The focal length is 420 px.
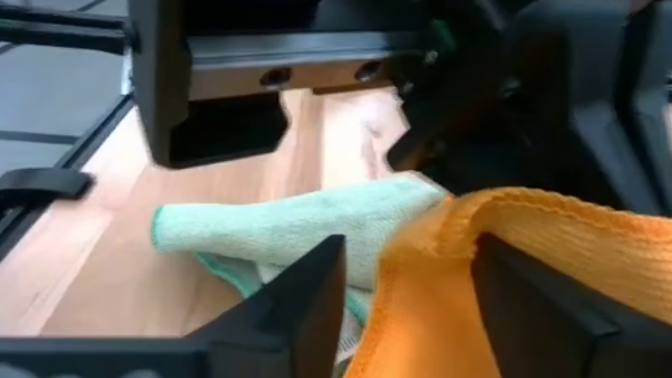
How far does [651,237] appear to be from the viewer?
81mm

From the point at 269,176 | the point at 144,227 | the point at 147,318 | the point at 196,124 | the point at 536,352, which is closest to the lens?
the point at 536,352

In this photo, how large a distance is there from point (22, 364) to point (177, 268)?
23.6 centimetres

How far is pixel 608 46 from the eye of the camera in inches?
3.20

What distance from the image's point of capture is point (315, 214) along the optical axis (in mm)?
236

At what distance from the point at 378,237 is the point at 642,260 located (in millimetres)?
153

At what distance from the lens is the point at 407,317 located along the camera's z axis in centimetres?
11.3

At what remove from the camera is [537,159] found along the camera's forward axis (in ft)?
0.312

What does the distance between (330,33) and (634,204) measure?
7.3cm

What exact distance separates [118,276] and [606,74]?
0.260 meters

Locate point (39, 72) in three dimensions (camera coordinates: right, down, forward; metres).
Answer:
(-1.500, -0.596, 2.222)

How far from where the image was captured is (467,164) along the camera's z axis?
0.352 ft

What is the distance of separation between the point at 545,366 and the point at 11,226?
0.319 meters

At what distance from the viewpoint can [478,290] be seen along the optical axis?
0.321ft

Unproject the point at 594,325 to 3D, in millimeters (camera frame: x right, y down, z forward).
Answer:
(38, 20, 58)

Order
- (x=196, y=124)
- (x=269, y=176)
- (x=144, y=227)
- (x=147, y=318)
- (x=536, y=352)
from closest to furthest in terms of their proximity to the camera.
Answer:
(x=536, y=352) → (x=196, y=124) → (x=147, y=318) → (x=144, y=227) → (x=269, y=176)

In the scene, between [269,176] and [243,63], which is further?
[269,176]

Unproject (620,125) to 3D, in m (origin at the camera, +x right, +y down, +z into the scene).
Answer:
(0.069, -0.015, 0.096)

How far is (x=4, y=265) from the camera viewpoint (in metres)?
0.255

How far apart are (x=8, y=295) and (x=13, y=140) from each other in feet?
6.032

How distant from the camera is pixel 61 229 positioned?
281 millimetres

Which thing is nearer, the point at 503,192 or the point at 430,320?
the point at 503,192
